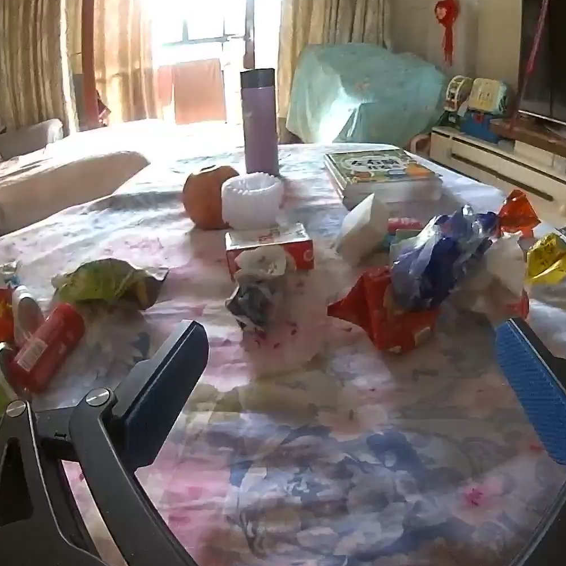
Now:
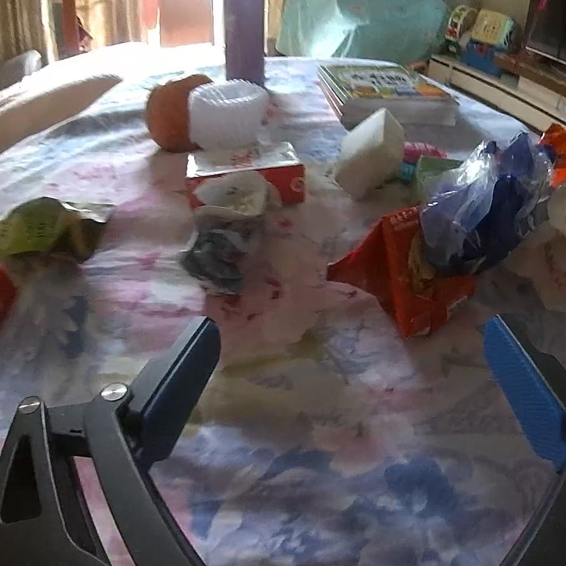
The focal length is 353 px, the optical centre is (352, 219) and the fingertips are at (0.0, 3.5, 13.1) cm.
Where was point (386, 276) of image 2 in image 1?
[367, 313]
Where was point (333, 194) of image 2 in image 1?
[335, 262]
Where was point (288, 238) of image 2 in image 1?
[302, 294]
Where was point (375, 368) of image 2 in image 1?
[363, 376]
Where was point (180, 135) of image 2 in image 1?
[214, 217]
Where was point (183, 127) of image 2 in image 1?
[217, 211]
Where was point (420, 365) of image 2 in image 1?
[395, 374]
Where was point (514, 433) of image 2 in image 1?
[466, 418]
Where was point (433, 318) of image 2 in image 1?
[402, 341]
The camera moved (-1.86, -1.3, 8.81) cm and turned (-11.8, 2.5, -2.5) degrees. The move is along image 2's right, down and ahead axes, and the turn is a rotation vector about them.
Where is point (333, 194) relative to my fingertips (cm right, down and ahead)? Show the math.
Match in image 1: (335, 262)
Lens distortion: small
With the camera's turn undone = (335, 262) rotated by (11.8, -2.5, 2.5) degrees = (319, 188)
Shift in x = 319 - 333 = -14 px
Pixels from centre = 319 - 352 = -33 px
Depth = (focal length · move right - pixels from centre · move ahead) / shift = (353 · (-1.86) - (-33) · 8.81) / (-14) = (-656.58 - (-290.73)) / (-14) = -365.85 / (-14) = 26.1 cm
Right of the camera = (x - centre x) · depth / focal length = (333 - 352) · 26.1 / 353 = -1.4 cm
Down from the camera = (y - centre y) · depth / focal length = (194 - 219) · 26.1 / 353 = -1.8 cm
Offset = (right, down, depth) - fingertips = (-1.4, -1.8, 26.1) - (0.0, 3.5, 13.1) = (-1.4, -5.3, 13.0) cm
Between the fingers? no
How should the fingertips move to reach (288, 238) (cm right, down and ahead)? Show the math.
Match in image 1: (302, 294)
Lens distortion: too large to triangulate
Depth ≈ 23.0 cm
Right of the camera = (x - centre x) · depth / focal length = (288 - 352) · 23.0 / 353 = -4.2 cm
Down from the camera = (y - centre y) · depth / focal length = (238 - 219) · 23.0 / 353 = 1.2 cm
Offset = (right, down, depth) - fingertips = (-4.2, 1.2, 23.0) - (0.0, 3.5, 13.1) = (-4.2, -2.3, 9.9) cm
Between the fingers? no
